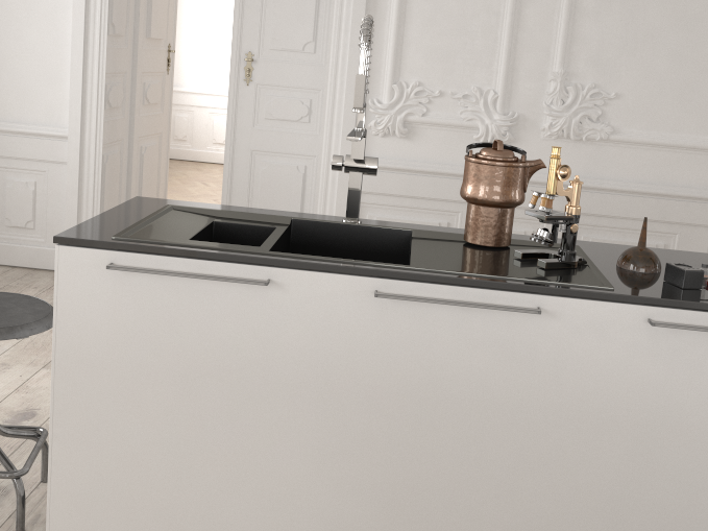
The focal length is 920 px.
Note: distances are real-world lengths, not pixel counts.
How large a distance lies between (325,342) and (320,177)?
2.95 meters

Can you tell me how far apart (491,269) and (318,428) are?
55 cm

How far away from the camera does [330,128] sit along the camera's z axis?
4932 millimetres

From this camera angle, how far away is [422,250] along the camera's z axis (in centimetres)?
237

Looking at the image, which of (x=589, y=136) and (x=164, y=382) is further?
(x=589, y=136)

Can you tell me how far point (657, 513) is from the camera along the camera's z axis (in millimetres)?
2164

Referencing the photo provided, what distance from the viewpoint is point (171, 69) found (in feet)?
20.0

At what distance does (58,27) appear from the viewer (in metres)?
4.93

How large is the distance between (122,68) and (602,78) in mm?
2727

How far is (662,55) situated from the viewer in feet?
15.5

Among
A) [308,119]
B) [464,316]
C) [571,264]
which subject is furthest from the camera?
[308,119]

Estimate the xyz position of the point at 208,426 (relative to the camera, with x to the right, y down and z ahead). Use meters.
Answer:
(-0.34, 0.38, 2.20)

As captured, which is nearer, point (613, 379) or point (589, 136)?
point (613, 379)

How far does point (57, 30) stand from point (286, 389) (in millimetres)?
3494

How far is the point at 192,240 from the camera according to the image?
2250 millimetres

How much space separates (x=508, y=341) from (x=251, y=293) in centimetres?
59

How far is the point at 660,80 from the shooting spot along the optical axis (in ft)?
15.6

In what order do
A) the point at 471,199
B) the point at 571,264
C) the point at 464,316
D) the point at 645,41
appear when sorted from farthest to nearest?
the point at 645,41
the point at 471,199
the point at 571,264
the point at 464,316

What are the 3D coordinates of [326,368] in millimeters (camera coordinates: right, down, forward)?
(-63, 237, 2146)

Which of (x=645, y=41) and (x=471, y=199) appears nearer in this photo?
(x=471, y=199)

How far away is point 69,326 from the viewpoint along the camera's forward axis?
217 cm

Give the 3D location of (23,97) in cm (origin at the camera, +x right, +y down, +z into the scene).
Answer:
(-182, -92, 503)

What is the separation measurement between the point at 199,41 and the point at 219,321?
844 centimetres
